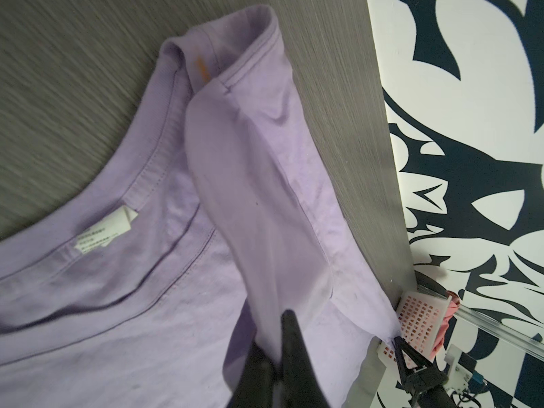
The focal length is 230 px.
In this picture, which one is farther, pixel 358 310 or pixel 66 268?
pixel 358 310

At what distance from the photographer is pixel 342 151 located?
277mm

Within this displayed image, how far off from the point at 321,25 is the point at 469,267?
0.69 metres

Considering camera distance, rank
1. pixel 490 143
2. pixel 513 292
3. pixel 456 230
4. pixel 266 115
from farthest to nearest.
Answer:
pixel 513 292
pixel 456 230
pixel 490 143
pixel 266 115

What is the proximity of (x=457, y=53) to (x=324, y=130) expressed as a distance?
0.602 ft

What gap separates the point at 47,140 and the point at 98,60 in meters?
0.04

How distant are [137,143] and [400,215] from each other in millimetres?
506

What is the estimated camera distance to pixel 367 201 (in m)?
0.36

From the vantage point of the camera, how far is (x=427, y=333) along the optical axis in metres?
0.57

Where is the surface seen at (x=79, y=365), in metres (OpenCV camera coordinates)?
(-0.118, 0.092, 0.145)

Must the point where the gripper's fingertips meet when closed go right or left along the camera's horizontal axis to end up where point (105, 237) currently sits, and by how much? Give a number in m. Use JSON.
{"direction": "left", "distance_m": 0.096}

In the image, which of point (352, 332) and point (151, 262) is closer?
point (151, 262)

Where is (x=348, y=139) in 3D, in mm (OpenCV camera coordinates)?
(95, -75, 279)

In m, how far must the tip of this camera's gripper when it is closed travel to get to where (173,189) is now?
0.10

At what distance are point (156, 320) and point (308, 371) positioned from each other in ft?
0.47

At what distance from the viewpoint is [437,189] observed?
1.466 ft

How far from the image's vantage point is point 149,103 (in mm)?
130

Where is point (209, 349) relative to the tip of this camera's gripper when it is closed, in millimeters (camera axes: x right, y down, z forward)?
(-57, 76, 117)

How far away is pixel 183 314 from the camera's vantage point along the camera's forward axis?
0.595 ft

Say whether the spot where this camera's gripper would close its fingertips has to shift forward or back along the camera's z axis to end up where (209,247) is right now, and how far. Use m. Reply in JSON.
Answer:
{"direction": "forward", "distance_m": 0.086}

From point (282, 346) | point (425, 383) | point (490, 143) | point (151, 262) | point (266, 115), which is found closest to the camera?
point (282, 346)

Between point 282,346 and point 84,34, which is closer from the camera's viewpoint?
point 282,346

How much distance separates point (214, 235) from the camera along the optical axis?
181 mm

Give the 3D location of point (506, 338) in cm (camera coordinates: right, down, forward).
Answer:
(74.4, 39.9, 72.6)

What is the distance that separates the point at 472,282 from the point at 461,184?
0.42 m

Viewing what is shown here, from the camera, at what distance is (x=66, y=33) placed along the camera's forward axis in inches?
4.05

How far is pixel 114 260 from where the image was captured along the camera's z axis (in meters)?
0.14
